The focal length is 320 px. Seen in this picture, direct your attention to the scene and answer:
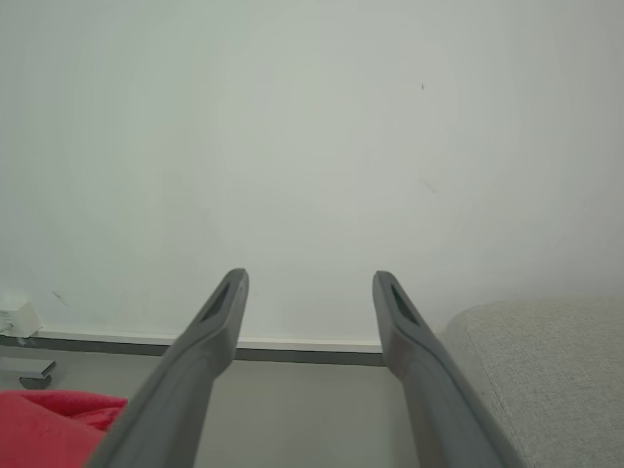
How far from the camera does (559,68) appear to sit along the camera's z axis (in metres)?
0.485

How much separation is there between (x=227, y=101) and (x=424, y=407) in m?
0.601

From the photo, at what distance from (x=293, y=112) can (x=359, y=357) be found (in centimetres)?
55.2

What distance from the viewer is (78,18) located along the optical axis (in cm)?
55.7

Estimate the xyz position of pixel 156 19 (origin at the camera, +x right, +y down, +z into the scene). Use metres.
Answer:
(-0.257, -0.354, 0.543)

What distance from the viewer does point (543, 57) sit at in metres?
0.484

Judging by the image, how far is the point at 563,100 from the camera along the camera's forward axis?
49.9cm

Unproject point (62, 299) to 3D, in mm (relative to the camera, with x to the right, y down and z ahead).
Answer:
(-651, 169, 806)

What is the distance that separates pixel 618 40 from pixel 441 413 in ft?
2.193

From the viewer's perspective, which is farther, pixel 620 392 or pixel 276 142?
pixel 276 142

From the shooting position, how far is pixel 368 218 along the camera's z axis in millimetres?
615

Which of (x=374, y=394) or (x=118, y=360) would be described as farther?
(x=118, y=360)

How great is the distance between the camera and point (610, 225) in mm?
555

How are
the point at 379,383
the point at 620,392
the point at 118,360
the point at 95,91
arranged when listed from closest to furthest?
the point at 620,392 < the point at 95,91 < the point at 379,383 < the point at 118,360

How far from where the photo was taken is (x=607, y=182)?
0.531 meters

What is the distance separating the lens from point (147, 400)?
0.198ft

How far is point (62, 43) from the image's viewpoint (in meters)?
0.576

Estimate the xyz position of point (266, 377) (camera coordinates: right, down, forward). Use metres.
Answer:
(-0.109, 0.345, 0.740)

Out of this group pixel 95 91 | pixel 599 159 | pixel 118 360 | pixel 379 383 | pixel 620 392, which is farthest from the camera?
pixel 118 360

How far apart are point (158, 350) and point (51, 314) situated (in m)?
0.314

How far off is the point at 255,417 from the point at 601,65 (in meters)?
0.867

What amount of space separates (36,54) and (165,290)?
1.702ft

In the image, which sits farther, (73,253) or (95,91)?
(73,253)
